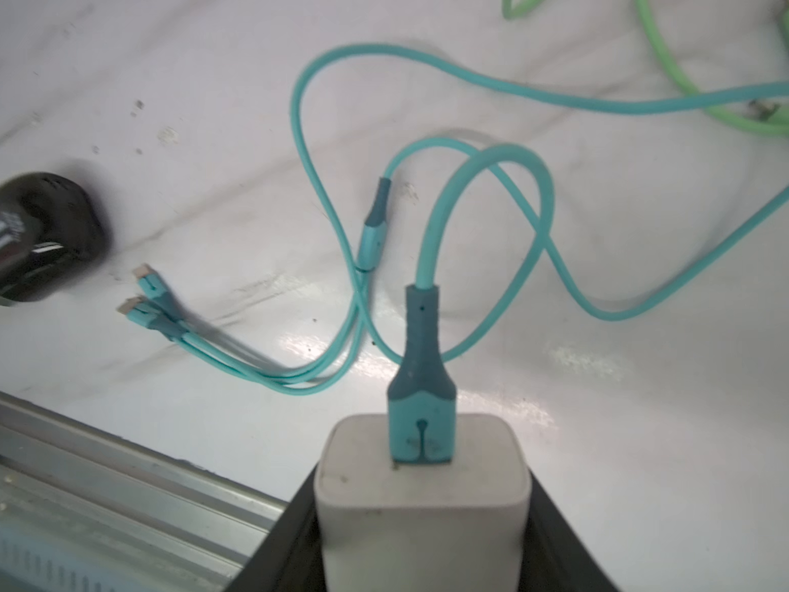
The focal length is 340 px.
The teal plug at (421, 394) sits 1.8 inches from the gripper's fingertips.
